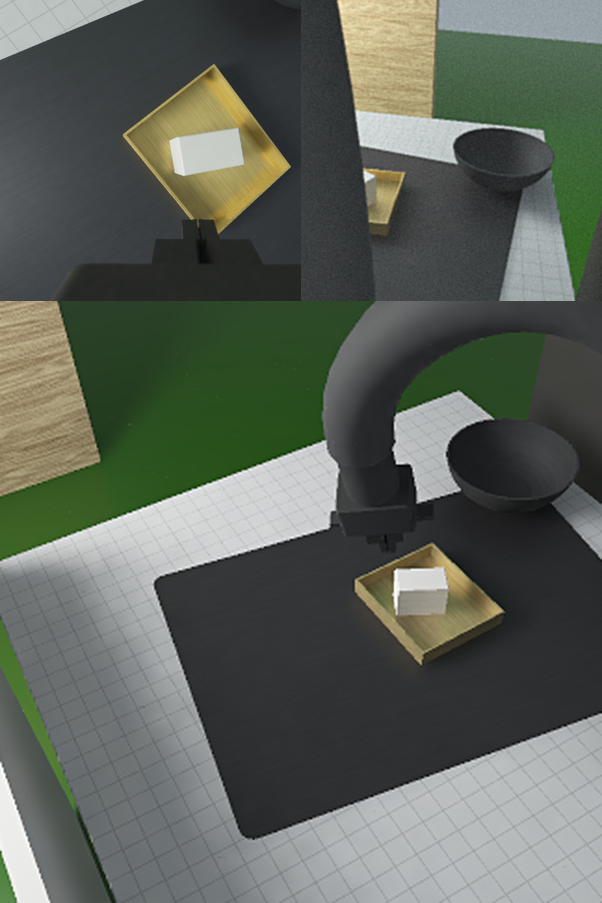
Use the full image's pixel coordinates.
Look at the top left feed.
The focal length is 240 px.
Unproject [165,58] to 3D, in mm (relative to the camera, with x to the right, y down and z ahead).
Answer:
(18, -103, 272)

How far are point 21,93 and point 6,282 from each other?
187mm

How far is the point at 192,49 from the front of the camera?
0.275 m

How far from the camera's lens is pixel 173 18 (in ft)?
0.900

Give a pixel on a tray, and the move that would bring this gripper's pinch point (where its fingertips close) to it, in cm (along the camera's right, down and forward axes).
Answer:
[204,116], offset (3.8, -8.2, 14.9)

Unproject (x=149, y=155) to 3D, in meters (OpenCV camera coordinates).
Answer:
(0.001, 0.006, 0.265)

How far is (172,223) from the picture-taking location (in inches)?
10.55

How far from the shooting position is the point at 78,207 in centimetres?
26.1

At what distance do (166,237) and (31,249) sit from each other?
137mm

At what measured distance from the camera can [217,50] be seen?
27.7 cm

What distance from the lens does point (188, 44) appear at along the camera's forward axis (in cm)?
27.5

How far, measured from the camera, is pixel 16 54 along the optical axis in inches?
10.26

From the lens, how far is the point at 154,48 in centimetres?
27.2

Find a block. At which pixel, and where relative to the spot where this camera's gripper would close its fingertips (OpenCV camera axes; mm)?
(207, 151), offset (29, -42, 99)
